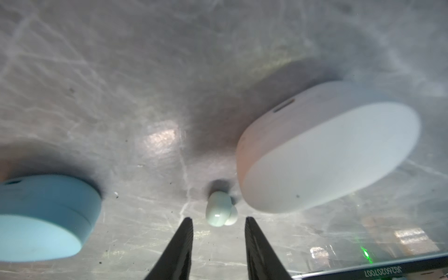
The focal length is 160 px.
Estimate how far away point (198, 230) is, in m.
0.127
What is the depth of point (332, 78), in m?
0.062
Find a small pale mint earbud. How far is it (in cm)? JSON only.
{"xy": [219, 209], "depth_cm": 9.0}
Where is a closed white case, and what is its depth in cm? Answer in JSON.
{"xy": [327, 149], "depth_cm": 4.8}
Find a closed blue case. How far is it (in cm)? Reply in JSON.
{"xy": [41, 218], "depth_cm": 6.5}
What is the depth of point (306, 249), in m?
0.161
